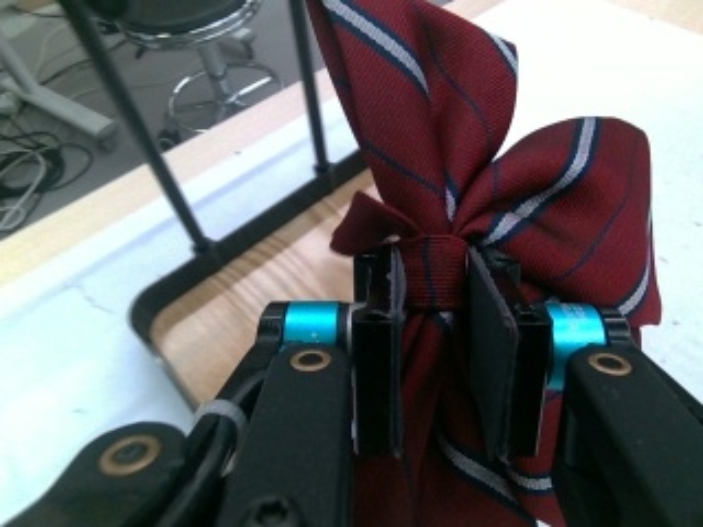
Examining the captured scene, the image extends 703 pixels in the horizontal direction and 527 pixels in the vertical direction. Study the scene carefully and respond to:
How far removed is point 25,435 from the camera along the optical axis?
25.6 cm

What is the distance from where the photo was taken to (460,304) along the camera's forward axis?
9.7cm

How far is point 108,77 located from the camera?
19.1cm

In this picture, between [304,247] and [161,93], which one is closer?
[304,247]

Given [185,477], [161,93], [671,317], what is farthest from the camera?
[161,93]

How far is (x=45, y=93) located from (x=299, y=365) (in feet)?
6.001

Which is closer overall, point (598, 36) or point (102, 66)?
point (102, 66)

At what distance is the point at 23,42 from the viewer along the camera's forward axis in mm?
1906

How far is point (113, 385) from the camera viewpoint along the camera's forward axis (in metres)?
0.268

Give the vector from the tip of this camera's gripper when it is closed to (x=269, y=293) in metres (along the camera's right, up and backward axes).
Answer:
(-0.066, -0.010, -0.171)

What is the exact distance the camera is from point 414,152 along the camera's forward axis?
9.1cm

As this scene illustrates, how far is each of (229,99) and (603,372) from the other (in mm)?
1390

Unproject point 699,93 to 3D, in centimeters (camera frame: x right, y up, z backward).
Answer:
(28.6, 14.0, -36.8)

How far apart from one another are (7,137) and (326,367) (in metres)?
1.826

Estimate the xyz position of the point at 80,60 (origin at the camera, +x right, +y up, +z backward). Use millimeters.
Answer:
(-976, 735, -1789)

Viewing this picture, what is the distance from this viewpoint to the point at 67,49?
1849mm

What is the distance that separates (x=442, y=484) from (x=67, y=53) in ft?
7.173

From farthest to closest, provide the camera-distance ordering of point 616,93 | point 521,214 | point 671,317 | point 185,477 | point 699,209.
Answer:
point 616,93 > point 699,209 > point 671,317 > point 521,214 > point 185,477

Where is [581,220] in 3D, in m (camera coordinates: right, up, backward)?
(0.052, 0.010, -0.104)

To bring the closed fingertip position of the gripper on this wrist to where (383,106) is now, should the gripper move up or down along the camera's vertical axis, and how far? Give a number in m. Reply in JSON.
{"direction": "up", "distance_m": 0.037}

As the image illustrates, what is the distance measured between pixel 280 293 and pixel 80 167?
1380 mm

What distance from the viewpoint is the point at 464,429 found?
0.099 meters

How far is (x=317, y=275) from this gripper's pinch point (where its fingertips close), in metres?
0.179

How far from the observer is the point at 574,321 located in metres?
0.078

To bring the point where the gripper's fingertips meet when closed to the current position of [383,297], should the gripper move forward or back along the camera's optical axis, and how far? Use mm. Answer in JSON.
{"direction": "back", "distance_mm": 29}

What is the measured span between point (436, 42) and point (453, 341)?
0.198 feet
